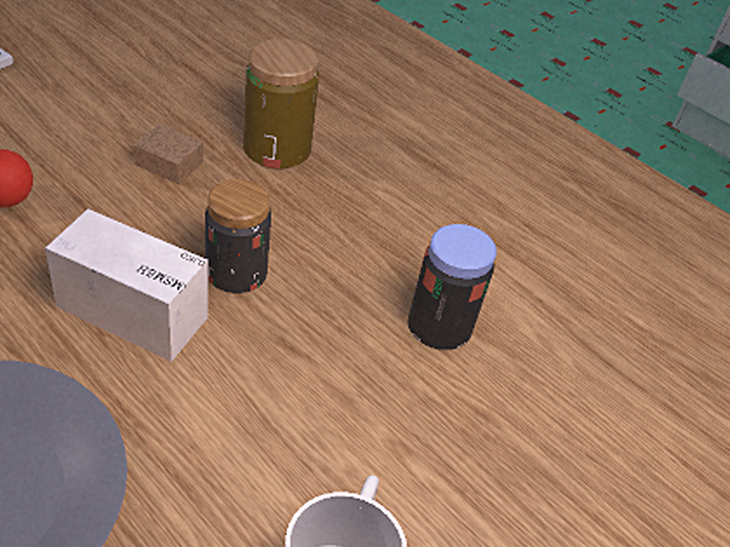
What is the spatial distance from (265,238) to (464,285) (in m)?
0.19

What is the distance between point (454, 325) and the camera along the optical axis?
79.5 centimetres

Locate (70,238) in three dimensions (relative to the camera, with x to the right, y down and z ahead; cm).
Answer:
(-26.5, -3.2, 75.5)

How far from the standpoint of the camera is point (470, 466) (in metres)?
0.74

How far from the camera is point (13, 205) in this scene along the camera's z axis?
2.878 ft

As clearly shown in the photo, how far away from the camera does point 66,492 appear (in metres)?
0.66

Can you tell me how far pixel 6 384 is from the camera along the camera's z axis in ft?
2.33

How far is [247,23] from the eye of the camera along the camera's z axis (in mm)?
1210

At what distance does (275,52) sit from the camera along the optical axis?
0.93m

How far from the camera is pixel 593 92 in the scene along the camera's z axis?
2.75m

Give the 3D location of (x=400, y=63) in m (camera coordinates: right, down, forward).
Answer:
(0.046, -0.280, 1.180)
